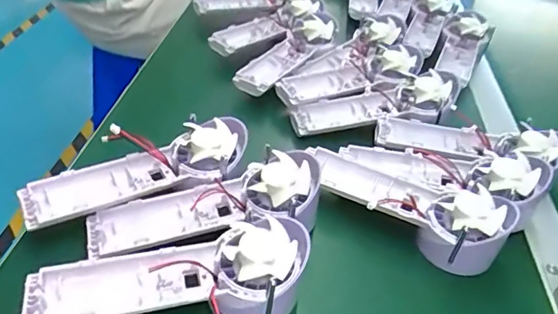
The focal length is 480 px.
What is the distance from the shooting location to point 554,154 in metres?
0.439

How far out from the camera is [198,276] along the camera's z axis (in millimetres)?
317

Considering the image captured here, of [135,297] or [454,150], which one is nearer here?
[135,297]

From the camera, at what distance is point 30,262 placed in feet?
1.147

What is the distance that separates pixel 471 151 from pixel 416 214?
0.111 metres

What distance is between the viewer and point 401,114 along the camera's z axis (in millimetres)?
496

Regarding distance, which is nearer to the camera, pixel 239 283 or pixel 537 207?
pixel 239 283

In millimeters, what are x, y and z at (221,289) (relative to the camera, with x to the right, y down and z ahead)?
(-37, 85, 309)

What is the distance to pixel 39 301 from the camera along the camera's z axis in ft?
0.936

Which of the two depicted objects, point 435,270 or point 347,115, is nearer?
point 435,270

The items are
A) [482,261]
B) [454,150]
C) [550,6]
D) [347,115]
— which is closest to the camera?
[482,261]

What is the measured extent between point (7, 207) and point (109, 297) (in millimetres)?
2030

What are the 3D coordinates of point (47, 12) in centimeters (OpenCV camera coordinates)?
(-95.0, -59.2, 198.2)

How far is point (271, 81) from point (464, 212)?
23.9 centimetres

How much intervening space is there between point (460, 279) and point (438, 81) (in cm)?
22.0

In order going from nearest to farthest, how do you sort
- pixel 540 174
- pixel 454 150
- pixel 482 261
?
pixel 482 261, pixel 540 174, pixel 454 150

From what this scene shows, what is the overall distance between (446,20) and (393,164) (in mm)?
365

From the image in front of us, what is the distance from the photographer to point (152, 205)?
0.368m

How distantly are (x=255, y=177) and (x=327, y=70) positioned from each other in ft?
0.723

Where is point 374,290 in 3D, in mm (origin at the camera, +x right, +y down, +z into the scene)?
(80, 112, 405)

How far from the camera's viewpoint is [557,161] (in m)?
0.436

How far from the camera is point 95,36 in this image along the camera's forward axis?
1.078 metres

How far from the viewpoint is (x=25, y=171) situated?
6.758 feet
